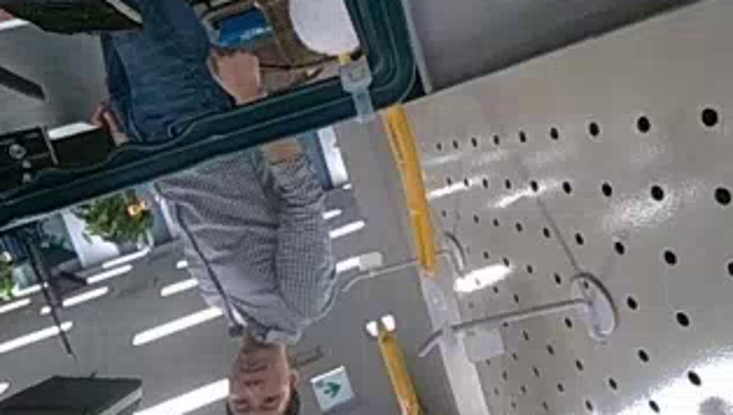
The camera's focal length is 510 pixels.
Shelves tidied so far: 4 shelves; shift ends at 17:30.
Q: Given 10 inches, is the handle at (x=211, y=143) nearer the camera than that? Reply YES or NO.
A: YES.
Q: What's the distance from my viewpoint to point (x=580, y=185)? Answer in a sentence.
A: Point (x=580, y=185) is at a depth of 9.8 inches.
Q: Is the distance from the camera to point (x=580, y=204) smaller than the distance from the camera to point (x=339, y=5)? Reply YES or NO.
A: NO.
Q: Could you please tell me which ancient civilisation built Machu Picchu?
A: Machu Picchu was built by the Inca civilisation.
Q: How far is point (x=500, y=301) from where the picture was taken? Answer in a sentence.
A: Point (x=500, y=301) sits 15.1 inches from the camera.
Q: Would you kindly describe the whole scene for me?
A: The view is upside down and shows an indoor space with long bright ceiling lights and some green plants. A person in a checked shirt and blue trousers is standing beside a pale panel full of holes, which has metal hooks on it. Long yellow-orange objects are near the panel, and a dark green frame or rim crosses the upper part of the view.
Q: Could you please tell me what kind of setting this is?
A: An indoor room with a pegboard
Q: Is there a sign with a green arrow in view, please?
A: Yes, there is.
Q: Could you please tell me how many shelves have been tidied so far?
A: 4 shelves
